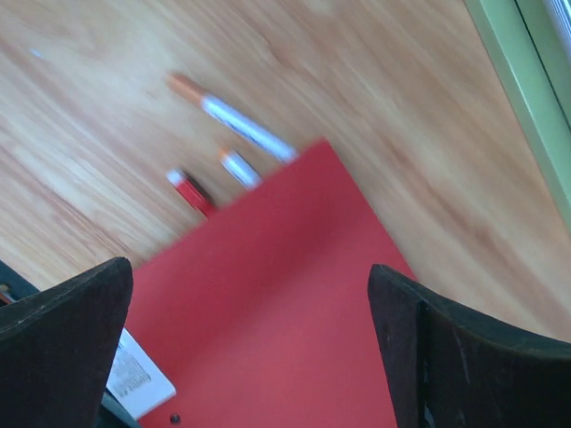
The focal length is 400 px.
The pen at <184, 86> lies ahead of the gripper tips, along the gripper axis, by 17 centimeters.
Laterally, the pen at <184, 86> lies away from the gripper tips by 5 centimeters left.
